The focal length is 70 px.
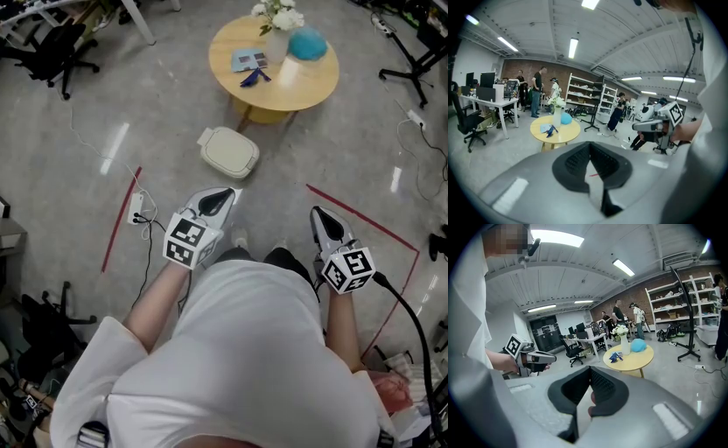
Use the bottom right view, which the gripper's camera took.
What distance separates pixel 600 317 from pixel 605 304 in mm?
1088

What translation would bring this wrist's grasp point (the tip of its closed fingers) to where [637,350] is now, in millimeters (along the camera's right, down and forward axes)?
(534, 126, 513)

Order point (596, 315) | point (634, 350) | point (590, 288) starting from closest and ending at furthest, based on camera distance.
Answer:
point (634, 350) < point (590, 288) < point (596, 315)

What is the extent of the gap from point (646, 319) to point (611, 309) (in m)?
2.181

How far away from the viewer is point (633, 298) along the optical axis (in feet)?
9.148

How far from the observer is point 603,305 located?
14.581ft

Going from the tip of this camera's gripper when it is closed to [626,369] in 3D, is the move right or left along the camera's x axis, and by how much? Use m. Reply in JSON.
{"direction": "right", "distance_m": 0.320}

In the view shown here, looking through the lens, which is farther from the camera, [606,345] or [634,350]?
[606,345]

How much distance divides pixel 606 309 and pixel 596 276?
265.6 centimetres

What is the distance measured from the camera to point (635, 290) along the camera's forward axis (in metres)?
2.580

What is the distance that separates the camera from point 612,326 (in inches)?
121.02

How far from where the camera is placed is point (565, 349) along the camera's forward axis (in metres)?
2.022

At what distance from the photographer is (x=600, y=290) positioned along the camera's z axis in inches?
119.14

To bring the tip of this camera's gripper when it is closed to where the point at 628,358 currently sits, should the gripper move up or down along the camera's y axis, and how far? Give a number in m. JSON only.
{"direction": "down", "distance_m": 0.204}

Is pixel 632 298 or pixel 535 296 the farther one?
pixel 632 298

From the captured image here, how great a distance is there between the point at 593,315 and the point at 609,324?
2744 mm

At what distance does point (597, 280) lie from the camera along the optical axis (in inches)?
85.60

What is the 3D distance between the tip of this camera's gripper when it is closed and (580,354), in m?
2.791

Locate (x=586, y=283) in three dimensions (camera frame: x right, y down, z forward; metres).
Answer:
(-0.124, -1.999, 2.227)

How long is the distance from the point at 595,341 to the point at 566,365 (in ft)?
4.572

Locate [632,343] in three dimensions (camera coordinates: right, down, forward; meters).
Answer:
(0.515, 0.113, 0.718)

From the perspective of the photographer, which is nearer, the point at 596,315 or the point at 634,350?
the point at 634,350

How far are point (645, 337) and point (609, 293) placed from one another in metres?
3.150

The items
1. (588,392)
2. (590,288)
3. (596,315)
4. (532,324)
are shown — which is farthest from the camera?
(596,315)

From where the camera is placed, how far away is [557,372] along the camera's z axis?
184.7 cm

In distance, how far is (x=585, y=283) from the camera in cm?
219.7

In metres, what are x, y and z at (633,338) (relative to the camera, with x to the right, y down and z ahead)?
(1.988, 0.167, 2.718)
